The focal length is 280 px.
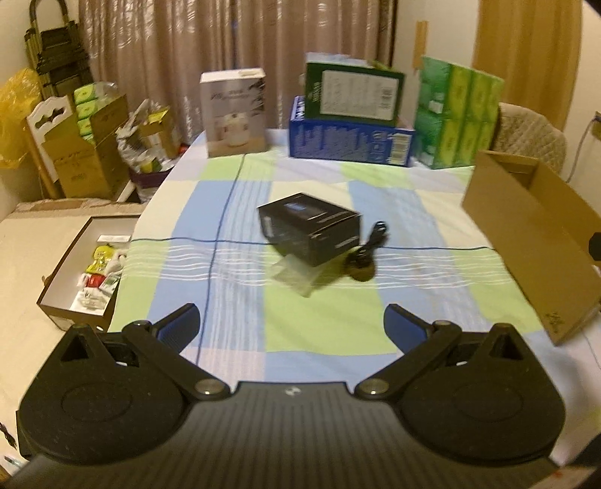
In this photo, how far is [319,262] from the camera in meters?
0.32

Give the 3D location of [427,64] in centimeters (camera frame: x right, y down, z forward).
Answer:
(30.3, -39.2, 49.0)

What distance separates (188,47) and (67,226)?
1122 mm

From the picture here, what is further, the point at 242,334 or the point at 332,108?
the point at 332,108

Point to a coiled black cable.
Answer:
(366, 254)

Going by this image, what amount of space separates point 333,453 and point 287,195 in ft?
1.54

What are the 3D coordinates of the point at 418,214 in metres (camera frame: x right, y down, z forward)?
(0.224, -0.043, 0.465)

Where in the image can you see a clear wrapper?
(295,277)

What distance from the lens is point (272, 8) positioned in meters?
1.09

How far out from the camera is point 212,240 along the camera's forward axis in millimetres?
405

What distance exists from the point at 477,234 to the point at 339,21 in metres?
1.31

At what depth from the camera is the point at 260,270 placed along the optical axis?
367mm

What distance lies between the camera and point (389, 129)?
543mm

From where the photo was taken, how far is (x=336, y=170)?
0.57 metres

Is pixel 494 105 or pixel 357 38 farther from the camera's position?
pixel 357 38

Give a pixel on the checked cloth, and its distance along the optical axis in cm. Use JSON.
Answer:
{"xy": [319, 324], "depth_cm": 30.8}

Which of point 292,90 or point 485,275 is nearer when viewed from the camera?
point 485,275

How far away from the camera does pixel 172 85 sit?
54.00 inches

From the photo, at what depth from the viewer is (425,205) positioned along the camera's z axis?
1.595 feet

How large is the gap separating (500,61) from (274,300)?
89.4 centimetres
